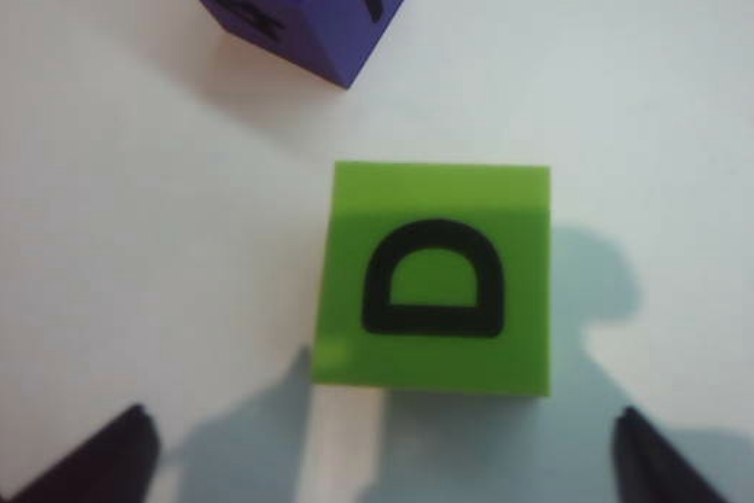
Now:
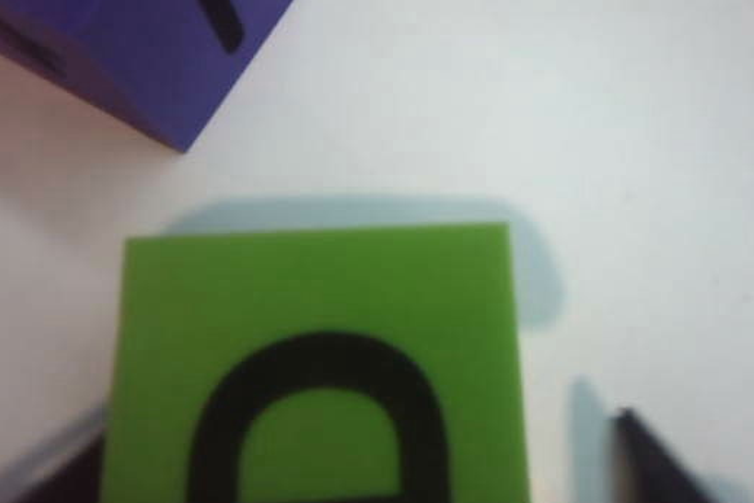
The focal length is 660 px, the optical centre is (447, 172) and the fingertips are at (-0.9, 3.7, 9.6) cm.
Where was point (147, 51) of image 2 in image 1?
[333, 19]
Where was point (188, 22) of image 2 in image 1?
[353, 1]
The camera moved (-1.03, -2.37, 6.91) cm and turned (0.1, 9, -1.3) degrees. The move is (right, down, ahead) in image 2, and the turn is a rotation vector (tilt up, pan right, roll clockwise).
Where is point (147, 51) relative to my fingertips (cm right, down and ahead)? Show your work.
In image 1: (333, 19)
Lens distortion: small
Corrected for the turn = (333, 19) rotated by (-0.1, -9, 1.3) degrees = (226, 10)
Parallax in x = 226 - 147 = 79 px
Pixels from centre = 226 - 447 = -221 px
Depth = (focal length · move right - pixels from centre · move ahead) / parallax = (660 · (-1.03) - (-221) · 6.91) / 79 = (-679.8 - (-1527.11)) / 79 = 847.31 / 79 = 10.7 cm
Right of the camera = (x - centre x) · depth / focal length = (147 - 447) · 10.7 / 660 = -4.9 cm
Down from the camera = (y - centre y) · depth / focal length = (51 - 172) · 10.7 / 660 = -2.0 cm
Offset = (right, down, depth) - fingertips = (-4.9, -2.0, 10.7) - (-0.9, 3.7, 9.6) = (-4.0, -5.7, 1.1) cm
Would the fingertips close on that exact spot? no
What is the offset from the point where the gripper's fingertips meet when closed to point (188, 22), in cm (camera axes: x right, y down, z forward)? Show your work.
In image 1: (353, 1)
Lens distortion: small
Corrected for the turn = (353, 1) rotated by (-0.1, -9, 1.3) degrees = (248, -7)
Parallax in x = 248 - 188 = 60 px
Pixels from centre = 248 - 447 = -199 px
Depth = (focal length · move right - pixels from centre · move ahead) / parallax = (660 · (-1.03) - (-199) · 6.91) / 60 = (-679.8 - (-1375.09)) / 60 = 695.29 / 60 = 11.6 cm
Right of the camera = (x - centre x) · depth / focal length = (188 - 447) · 11.6 / 660 = -4.6 cm
Down from the camera = (y - centre y) · depth / focal length = (22 - 172) · 11.6 / 660 = -2.6 cm
Offset = (right, down, depth) - fingertips = (-4.6, -2.6, 11.6) - (-0.9, 3.7, 9.6) = (-3.7, -6.3, 2.0) cm
Would the fingertips close on that exact spot? no
